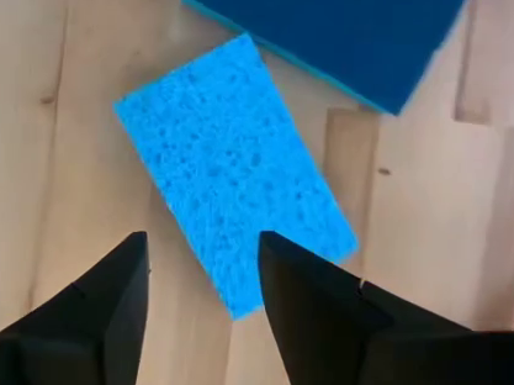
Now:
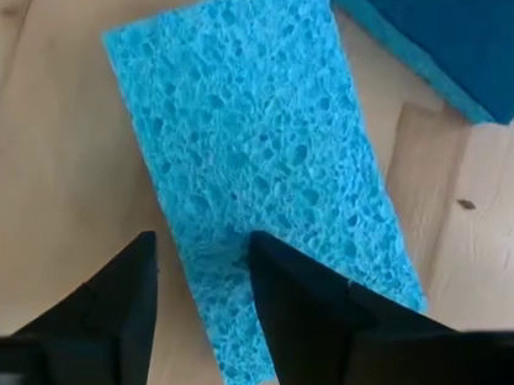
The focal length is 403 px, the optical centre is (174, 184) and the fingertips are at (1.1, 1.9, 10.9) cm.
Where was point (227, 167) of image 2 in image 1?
[208, 176]
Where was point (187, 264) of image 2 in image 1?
[192, 243]
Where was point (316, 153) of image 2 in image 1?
[266, 156]
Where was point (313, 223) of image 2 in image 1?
[273, 203]
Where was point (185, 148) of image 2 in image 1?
[179, 169]
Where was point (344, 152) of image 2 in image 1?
[286, 152]
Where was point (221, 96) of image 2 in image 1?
[196, 132]
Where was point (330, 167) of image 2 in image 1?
[278, 164]
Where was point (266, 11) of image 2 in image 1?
[216, 69]
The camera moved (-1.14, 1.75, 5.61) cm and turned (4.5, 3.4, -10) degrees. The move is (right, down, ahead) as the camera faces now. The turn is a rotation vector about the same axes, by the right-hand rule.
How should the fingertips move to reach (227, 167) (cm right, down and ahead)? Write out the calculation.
Match in image 1: (208, 176)
Lens distortion: small
Corrected for the turn = (208, 176) rotated by (-4.5, -3.4, 10) degrees = (182, 211)
Disparity in x = 182 - 227 = -45 px
Pixels from centre = 182 - 174 = 8 px
Depth = (focal length * move right - pixels from centre * move ahead) / disparity = (403 * (-1.14) - 8 * 5.61) / (-45) = (-459.42 - 44.88) / (-45) = -504.3 / (-45) = 11.2 cm
Right of the camera = (x - centre x) * depth / focal length = (227 - 174) * 11.2 / 403 = 1.5 cm
Down from the camera = (y - centre y) * depth / focal length = (167 - 184) * 11.2 / 403 = -0.5 cm
Offset = (right, down, depth) - fingertips = (1.5, -0.5, 11.2) - (1.1, 1.9, 10.9) = (0.4, -2.4, 0.3) cm
Between the fingers? no
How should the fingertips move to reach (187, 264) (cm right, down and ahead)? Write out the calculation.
Match in image 1: (192, 243)
Lens distortion: small
Corrected for the turn = (192, 243) rotated by (-4.5, -3.4, 10) degrees = (155, 276)
Disparity in x = 155 - 187 = -32 px
Pixels from centre = 155 - 174 = -19 px
Depth = (focal length * move right - pixels from centre * move ahead) / disparity = (403 * (-1.14) - (-19) * 5.61) / (-32) = (-459.42 - (-106.59)) / (-32) = -352.83 / (-32) = 11.0 cm
Right of the camera = (x - centre x) * depth / focal length = (187 - 174) * 11.0 / 403 = 0.4 cm
Down from the camera = (y - centre y) * depth / focal length = (264 - 184) * 11.0 / 403 = 2.2 cm
Offset = (right, down, depth) - fingertips = (0.4, 2.2, 11.0) - (1.1, 1.9, 10.9) = (-0.7, 0.3, 0.1) cm
Between the fingers? yes
